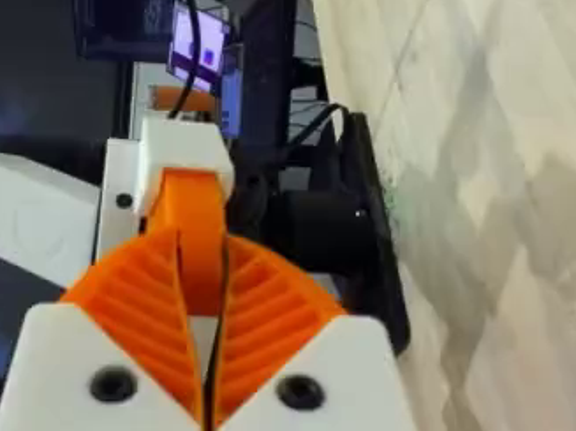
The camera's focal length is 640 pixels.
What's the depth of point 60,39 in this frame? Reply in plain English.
Point 60,39 has a depth from the camera of 270.3 cm.
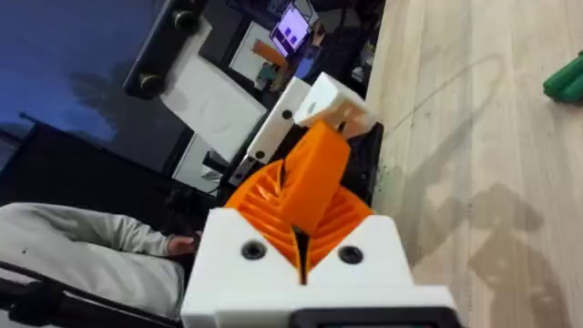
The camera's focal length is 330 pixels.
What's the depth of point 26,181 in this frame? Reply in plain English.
Point 26,181 has a depth from the camera of 142.9 cm.
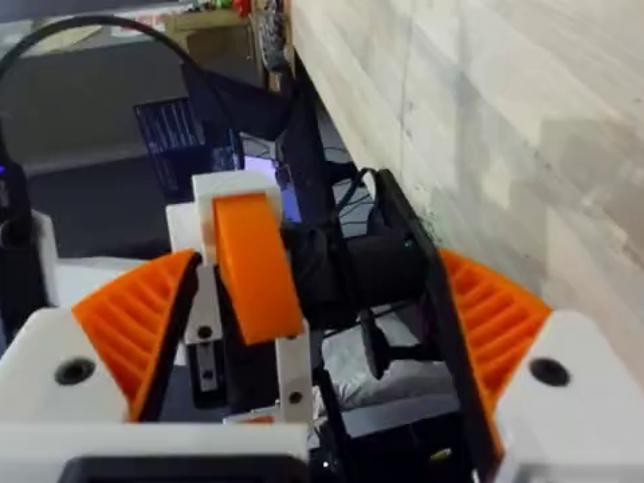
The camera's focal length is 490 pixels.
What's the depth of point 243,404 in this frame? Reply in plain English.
Point 243,404 has a depth from the camera of 27.0 cm.
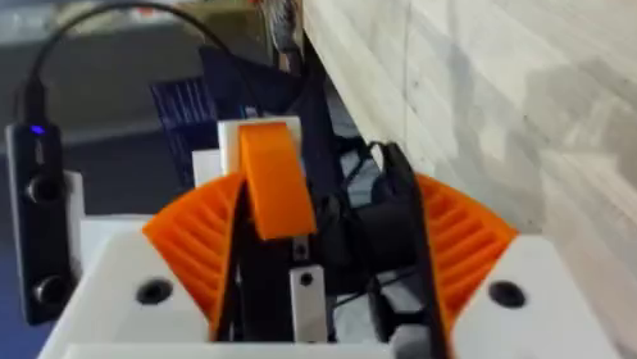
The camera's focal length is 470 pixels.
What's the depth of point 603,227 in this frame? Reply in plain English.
Point 603,227 has a depth from the camera of 23.2 cm.
